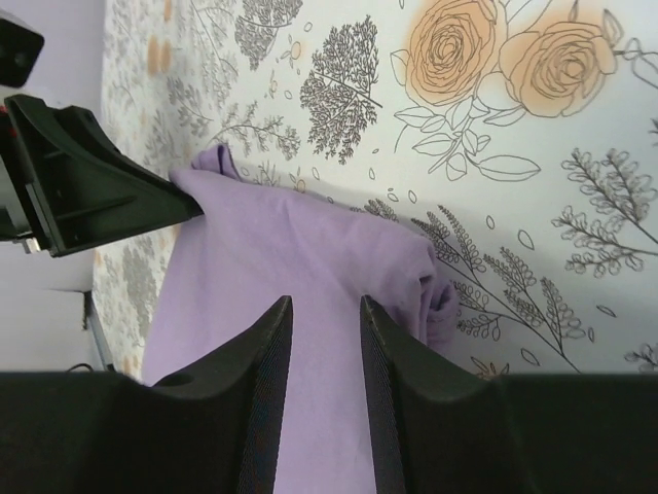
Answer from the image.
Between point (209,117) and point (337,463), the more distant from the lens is point (209,117).
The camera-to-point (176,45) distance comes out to 34.8 centimeters.
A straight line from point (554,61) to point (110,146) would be 28.4 centimeters long.
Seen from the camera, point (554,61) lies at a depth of 11.6 centimeters.
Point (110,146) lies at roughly 29.0 centimeters from the camera.
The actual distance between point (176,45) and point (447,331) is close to 33.9 centimeters.
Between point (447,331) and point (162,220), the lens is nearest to point (447,331).
